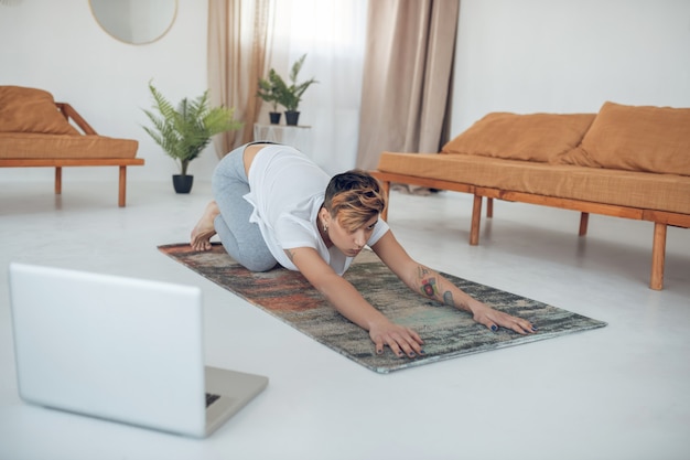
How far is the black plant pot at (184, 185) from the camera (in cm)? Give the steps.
Endpoints: (172, 181), (193, 181)
Physical size ≈ 14.9 cm
Size in the image = 193 − 172 = 21 px
Focal length ≈ 670 px
Depth = focal length × physical size / size in the image = 670 × 14.9 / 21 = 475.4 cm
